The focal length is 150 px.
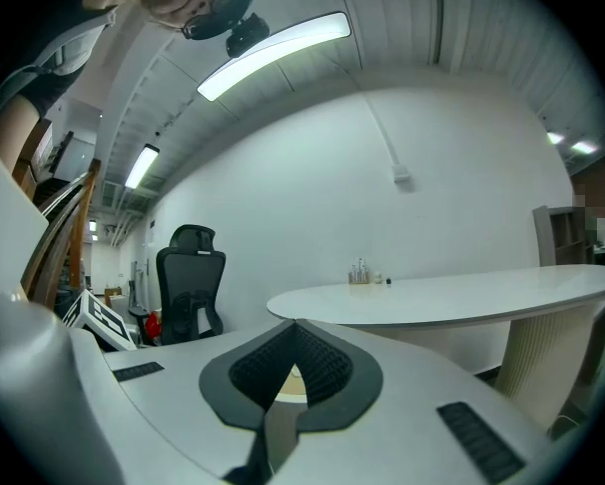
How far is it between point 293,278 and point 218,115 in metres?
1.873

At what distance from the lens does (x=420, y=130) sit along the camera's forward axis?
69.4 cm

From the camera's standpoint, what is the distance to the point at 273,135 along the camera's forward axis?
3.705ft

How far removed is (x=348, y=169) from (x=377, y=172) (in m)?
0.175

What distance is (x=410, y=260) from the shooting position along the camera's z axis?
26.55 inches

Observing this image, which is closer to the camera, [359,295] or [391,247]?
[359,295]

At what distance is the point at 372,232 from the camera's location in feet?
2.512

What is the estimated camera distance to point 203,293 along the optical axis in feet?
2.829

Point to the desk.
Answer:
(451, 290)

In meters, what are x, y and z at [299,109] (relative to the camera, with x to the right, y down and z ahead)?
(-0.027, -1.160, 1.067)

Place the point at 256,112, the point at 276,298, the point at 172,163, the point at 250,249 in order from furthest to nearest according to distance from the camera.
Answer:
the point at 172,163, the point at 256,112, the point at 250,249, the point at 276,298

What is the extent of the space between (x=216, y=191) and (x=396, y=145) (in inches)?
60.63

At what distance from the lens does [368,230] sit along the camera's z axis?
2.543 ft

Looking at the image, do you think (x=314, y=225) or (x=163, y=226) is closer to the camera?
(x=314, y=225)

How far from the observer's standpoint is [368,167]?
80.9 cm

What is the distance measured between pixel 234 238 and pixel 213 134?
1471mm

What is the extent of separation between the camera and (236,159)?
4.158 ft

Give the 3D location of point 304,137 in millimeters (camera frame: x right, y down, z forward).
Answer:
(21, -790, 1003)
